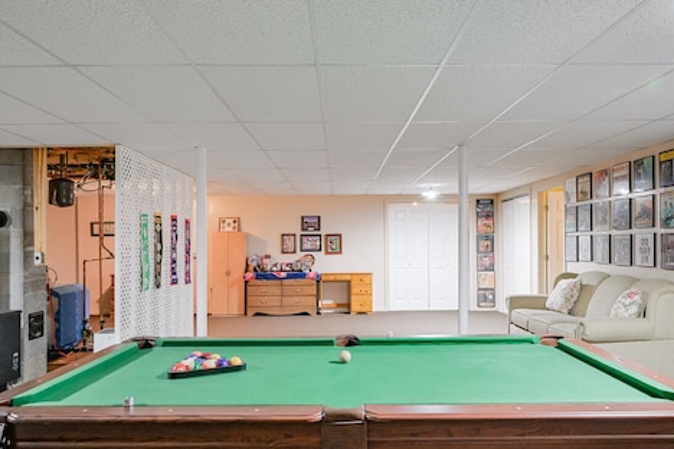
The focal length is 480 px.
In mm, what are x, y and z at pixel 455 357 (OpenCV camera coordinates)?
(602, 675, 2388)

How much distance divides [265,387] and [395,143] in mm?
3177

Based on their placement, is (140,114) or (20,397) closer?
(20,397)

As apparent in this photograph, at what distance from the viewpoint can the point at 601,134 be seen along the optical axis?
14.1ft

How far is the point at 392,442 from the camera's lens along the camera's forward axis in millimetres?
1531

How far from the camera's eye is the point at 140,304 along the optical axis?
16.5 ft

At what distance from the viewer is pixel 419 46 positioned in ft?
7.84

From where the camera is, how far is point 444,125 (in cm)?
396

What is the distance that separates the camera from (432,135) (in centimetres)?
432

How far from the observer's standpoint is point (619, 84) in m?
2.94

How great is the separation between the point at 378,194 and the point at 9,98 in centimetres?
706

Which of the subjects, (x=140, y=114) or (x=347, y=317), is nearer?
(x=140, y=114)

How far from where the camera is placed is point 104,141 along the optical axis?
459cm

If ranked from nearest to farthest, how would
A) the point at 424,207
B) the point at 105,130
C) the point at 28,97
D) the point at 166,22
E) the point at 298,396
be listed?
the point at 298,396
the point at 166,22
the point at 28,97
the point at 105,130
the point at 424,207

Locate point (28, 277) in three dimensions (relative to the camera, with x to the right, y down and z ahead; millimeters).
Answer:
(-3056, 528, 4830)

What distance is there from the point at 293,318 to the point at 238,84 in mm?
6419

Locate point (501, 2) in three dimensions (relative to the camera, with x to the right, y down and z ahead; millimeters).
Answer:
(663, -888, 1961)

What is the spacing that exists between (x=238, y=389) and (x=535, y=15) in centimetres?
199

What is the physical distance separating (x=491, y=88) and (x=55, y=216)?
28.9ft

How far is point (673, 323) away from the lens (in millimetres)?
4196

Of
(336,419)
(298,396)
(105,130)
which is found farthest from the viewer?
(105,130)

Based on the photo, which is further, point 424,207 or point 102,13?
point 424,207

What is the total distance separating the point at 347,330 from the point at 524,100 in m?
5.17
